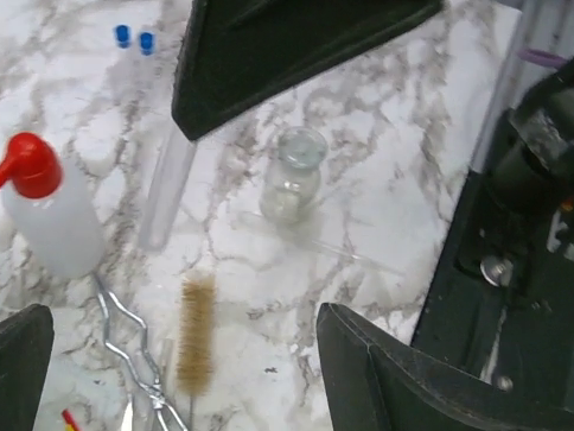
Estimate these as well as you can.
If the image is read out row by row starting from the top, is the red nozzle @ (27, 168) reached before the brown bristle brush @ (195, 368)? Yes.
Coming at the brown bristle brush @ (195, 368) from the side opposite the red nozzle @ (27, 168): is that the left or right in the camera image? Right.
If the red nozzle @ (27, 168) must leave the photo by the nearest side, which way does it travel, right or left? Left.
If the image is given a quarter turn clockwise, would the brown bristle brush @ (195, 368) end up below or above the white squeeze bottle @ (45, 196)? Below.
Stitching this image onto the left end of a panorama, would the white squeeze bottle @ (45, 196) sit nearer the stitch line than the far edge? No.
